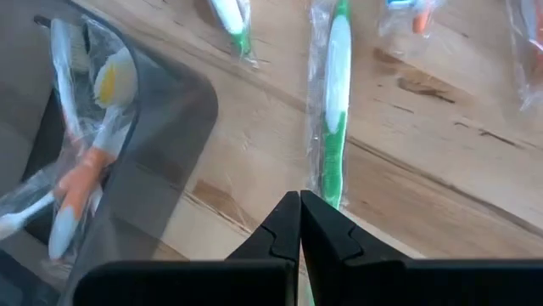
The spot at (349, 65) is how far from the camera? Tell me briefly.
It's 15.2cm away.
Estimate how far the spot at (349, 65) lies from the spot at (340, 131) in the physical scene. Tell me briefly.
Roughly 3.7cm in a straight line.
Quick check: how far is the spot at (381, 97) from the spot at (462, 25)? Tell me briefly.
Approximately 5.2cm.
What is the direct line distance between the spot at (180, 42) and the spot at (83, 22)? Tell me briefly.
It's about 6.6cm.
